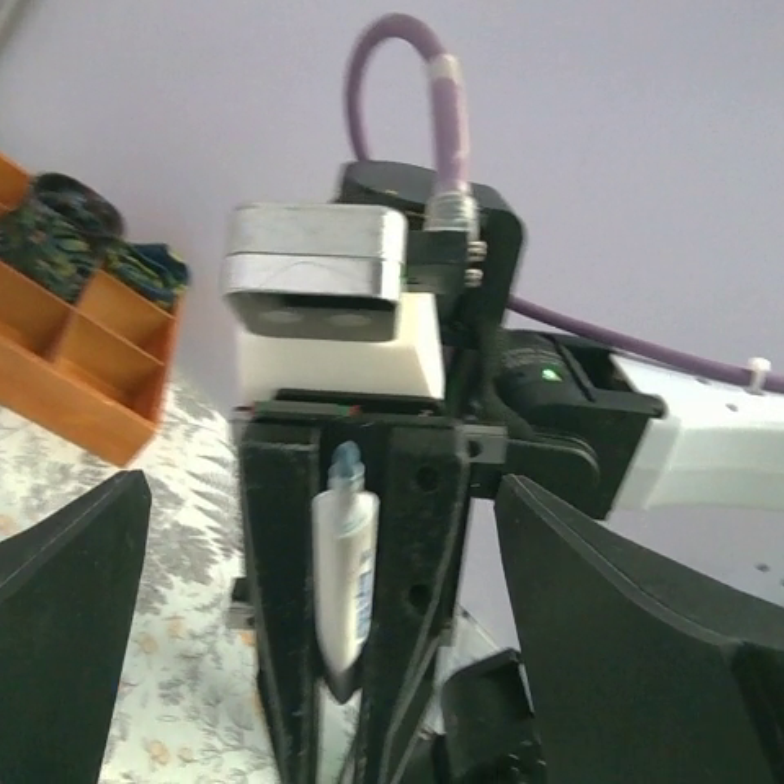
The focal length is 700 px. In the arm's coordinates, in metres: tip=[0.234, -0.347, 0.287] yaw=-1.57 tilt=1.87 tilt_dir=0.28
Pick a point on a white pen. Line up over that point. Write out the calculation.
White pen: at (345, 507)
Where the gripper would land: below the image
Gap right in the image ~ 0.019 m
Gap up in the image ~ 0.025 m
Image right, in the arm's axes = (cos(yaw), sin(yaw)) = (cos(-1.57), sin(-1.57)) = (0.001, -1.000)
Image up, in the arm's axes = (-sin(yaw), cos(yaw)) = (1.000, 0.001)
Move = gap right * image right + gap up * image up = 0.019 * (0.001, -1.000) + 0.025 * (1.000, 0.001) = (0.025, -0.019) m
Target = tip + move = (0.234, -0.347) + (0.025, -0.019) = (0.259, -0.366) m
Distance to move = sqrt(0.025**2 + (-0.019)**2) = 0.031 m
Lined up before the move (within 0.02 m)? 0.031 >= 0.02, so no
